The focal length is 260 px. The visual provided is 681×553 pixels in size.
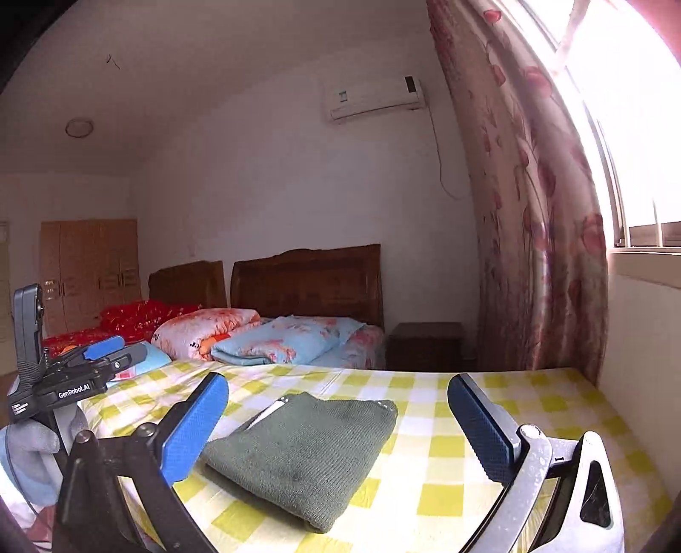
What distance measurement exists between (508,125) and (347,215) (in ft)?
5.29

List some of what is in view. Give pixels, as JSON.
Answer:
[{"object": "wardrobe", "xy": [90, 268]}]

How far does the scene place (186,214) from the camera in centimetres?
292.2

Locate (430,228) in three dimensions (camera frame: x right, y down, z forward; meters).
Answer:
(0.683, -0.503, 1.796)

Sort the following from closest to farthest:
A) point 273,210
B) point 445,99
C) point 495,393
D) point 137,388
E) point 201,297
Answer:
point 495,393 → point 137,388 → point 445,99 → point 273,210 → point 201,297

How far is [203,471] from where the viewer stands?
29.8 cm

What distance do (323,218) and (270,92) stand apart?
5.459ft

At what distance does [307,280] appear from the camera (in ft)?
7.09

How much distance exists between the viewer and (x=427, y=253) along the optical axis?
1834 mm

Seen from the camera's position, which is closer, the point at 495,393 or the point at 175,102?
the point at 495,393

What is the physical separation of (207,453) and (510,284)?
1048mm

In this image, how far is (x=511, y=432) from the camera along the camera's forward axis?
6.4 centimetres

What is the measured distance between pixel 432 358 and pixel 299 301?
3.842 feet

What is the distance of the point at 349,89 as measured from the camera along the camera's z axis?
5.559 feet

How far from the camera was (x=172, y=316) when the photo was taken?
2.40 m

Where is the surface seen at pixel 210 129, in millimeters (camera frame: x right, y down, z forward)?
(-1623, -2140, 2559)

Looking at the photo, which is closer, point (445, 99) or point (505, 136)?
point (505, 136)

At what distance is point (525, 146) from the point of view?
44.4 cm
